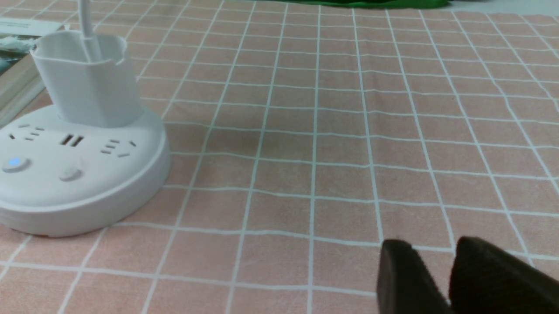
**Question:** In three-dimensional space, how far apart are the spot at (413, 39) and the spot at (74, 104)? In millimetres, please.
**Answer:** They're about 424 millimetres apart.

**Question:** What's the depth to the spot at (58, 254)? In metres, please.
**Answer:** Depth: 0.265 metres.

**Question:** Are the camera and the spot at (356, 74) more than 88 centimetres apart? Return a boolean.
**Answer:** False

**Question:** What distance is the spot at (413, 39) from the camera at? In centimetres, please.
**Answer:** The camera is 53.7 centimetres from the spot at (413, 39).

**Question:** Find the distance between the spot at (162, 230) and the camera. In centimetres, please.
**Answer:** About 28.3 centimetres.

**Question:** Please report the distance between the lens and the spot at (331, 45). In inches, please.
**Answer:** Looks like 20.4 inches.

